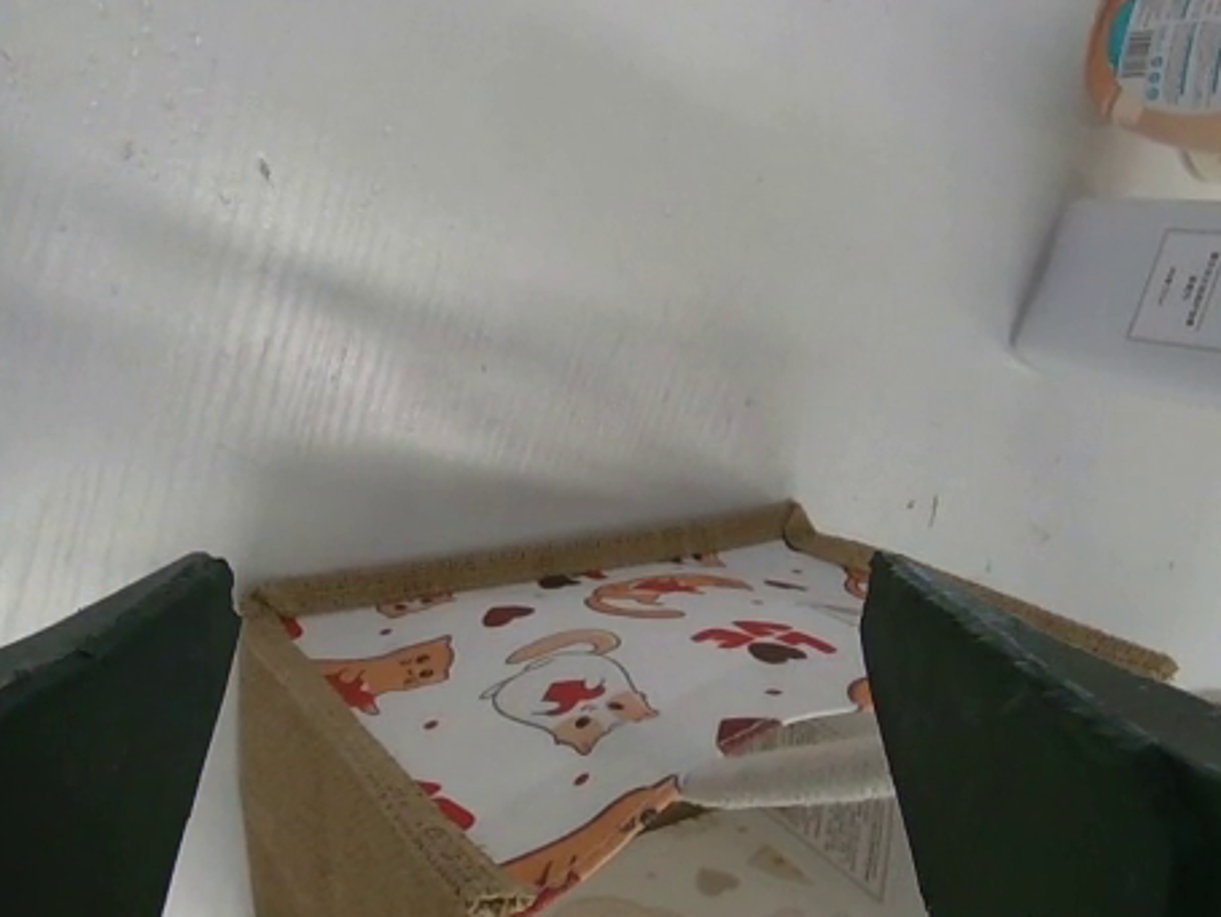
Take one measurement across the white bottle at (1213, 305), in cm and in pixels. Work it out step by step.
Physical span ≈ 7.5 cm
Endpoints: (1211, 401), (1217, 205)
Apparent span = √((1217 − 1211)² + (401 − 205)²) = 196 px
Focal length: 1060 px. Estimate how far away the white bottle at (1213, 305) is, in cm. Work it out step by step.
Distance from the camera = focal length × physical span / apparent span = 1060 × 7.5 / 196 = 40.6 cm
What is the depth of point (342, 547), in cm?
32.1
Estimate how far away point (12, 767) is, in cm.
9.3
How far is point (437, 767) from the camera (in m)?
0.24
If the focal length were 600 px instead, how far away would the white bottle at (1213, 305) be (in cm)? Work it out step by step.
Distance from the camera = focal length × physical span / apparent span = 600 × 7.5 / 196 = 23.0 cm
